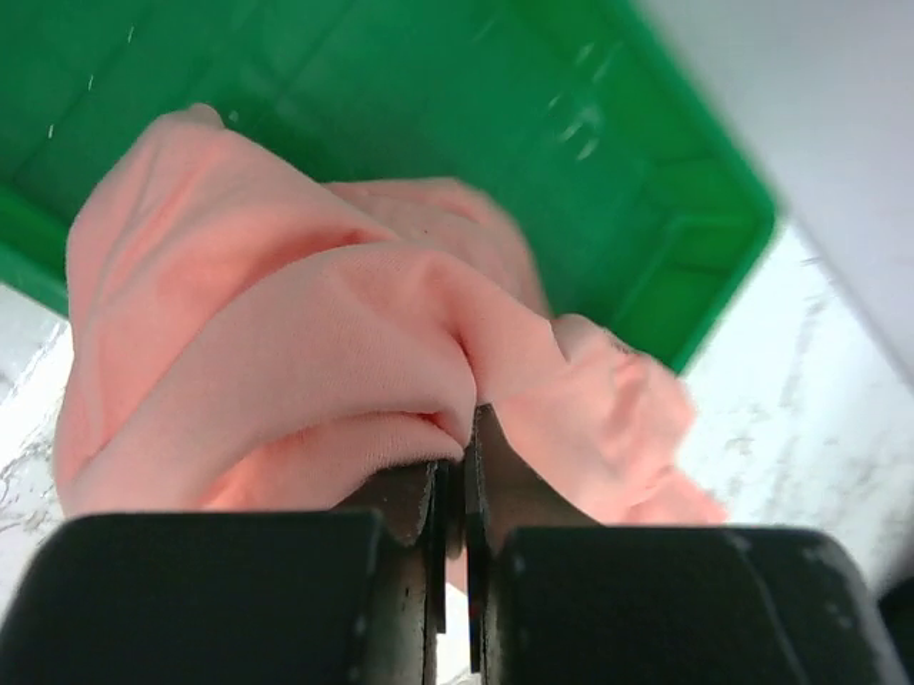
In the gripper's forward direction, the gap from the tips to the green tray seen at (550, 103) measures 22 centimeters.
To bring the tool in line with the green tray, nudge it right.
